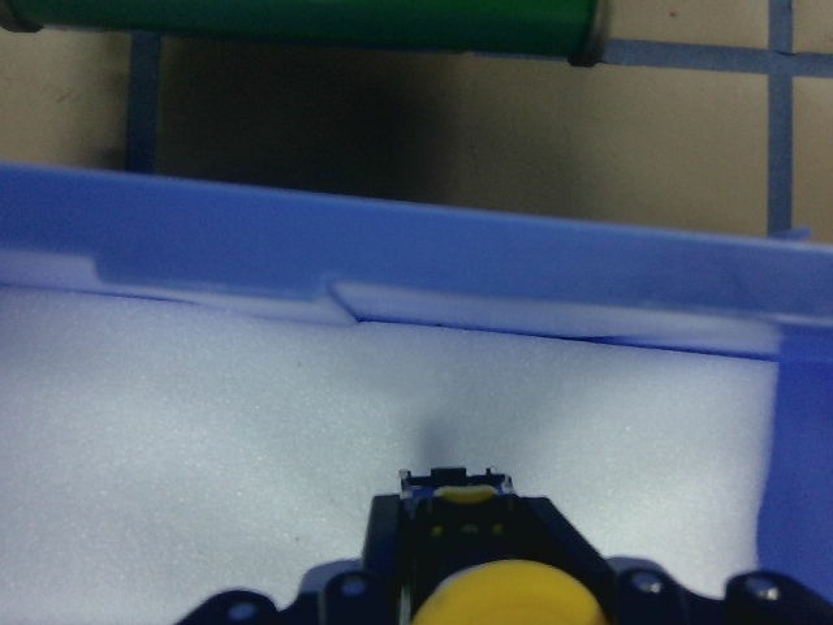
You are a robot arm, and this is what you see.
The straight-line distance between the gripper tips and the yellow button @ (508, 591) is 53 millimeters.
